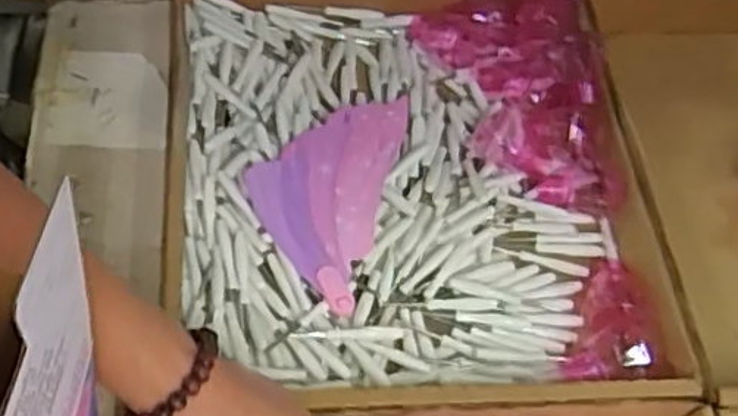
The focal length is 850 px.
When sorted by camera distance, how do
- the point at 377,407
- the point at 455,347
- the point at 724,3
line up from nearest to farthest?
the point at 377,407 → the point at 455,347 → the point at 724,3

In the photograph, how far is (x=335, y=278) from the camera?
0.582m

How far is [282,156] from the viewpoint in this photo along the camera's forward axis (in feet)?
2.075

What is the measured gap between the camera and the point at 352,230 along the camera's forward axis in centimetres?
60.8

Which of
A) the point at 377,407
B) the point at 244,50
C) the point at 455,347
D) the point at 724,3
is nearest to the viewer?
the point at 377,407

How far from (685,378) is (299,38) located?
400 millimetres

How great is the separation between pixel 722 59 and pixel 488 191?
0.951 feet

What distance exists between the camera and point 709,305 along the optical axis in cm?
63.7

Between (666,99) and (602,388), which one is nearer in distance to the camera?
(602,388)

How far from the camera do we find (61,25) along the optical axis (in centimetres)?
71.3

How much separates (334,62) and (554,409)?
336 mm

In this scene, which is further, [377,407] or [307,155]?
[307,155]

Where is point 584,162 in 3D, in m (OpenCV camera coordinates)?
(0.170, -0.036, 0.689)

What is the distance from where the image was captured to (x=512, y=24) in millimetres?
716

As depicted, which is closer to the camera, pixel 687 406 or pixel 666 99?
pixel 687 406

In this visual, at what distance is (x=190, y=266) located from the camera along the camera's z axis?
577 mm

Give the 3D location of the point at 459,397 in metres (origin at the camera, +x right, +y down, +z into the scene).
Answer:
(0.056, 0.117, 0.532)

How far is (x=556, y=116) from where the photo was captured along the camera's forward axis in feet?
2.326

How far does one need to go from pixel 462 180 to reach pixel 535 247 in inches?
2.97

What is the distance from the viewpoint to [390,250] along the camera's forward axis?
61.7 centimetres

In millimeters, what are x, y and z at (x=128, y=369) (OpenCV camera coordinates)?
(-113, 76, 395)

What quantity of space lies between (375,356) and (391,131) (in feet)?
0.608

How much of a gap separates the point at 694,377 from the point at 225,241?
324mm
